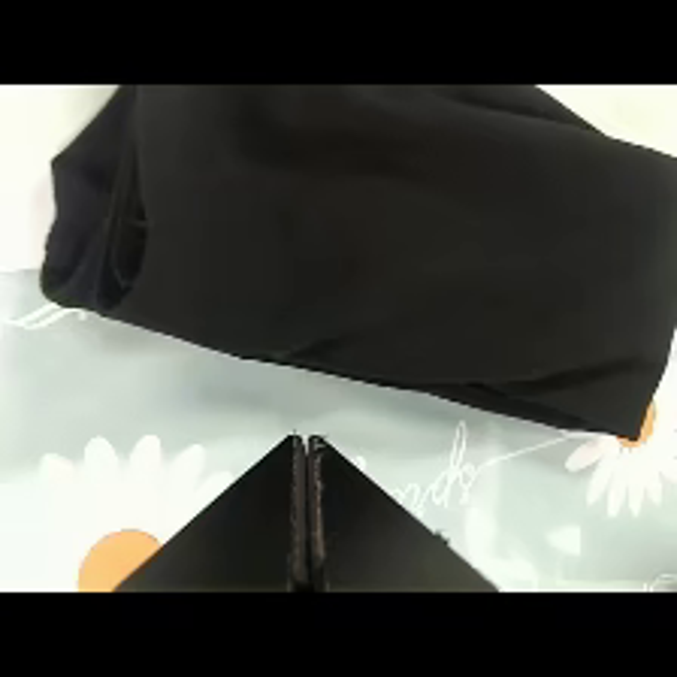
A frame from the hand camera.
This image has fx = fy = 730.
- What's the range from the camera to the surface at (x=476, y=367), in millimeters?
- 368 mm
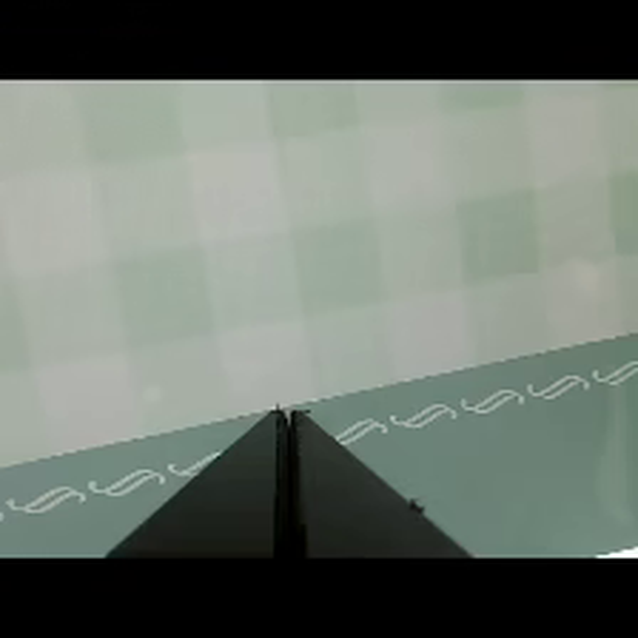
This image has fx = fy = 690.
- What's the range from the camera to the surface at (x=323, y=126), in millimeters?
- 291 mm
